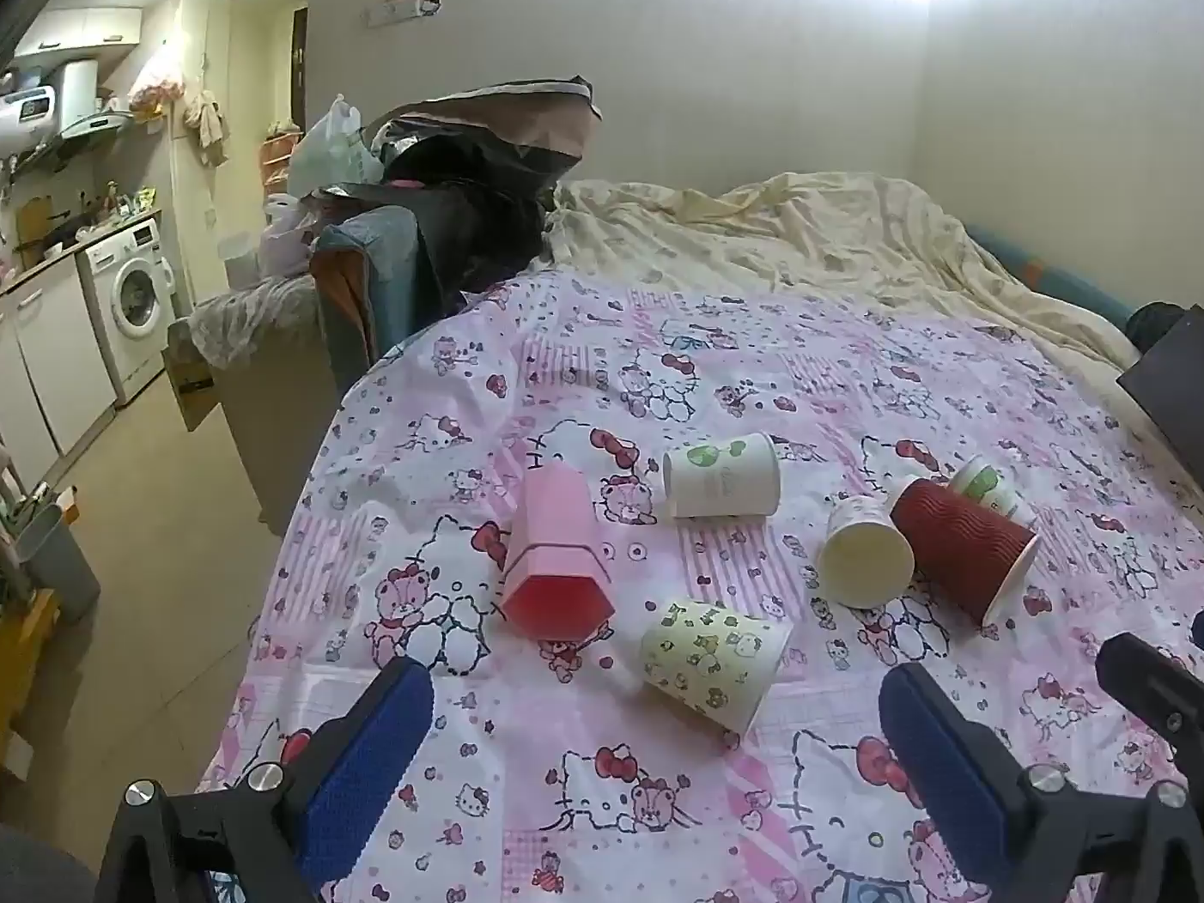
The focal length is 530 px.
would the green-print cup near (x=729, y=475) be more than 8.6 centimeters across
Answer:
No
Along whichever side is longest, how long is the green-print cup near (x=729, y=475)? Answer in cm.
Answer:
8.8 centimeters
